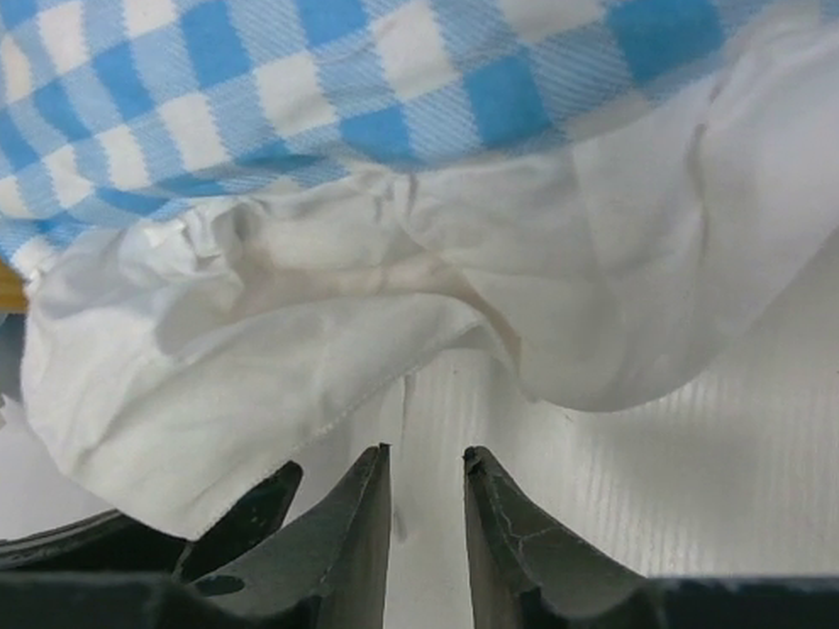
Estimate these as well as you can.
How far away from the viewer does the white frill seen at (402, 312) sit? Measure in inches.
5.1
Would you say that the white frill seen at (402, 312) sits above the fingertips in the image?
yes
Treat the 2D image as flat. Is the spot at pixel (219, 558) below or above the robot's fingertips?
below
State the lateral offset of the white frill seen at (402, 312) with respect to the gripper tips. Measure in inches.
0.2 to the left
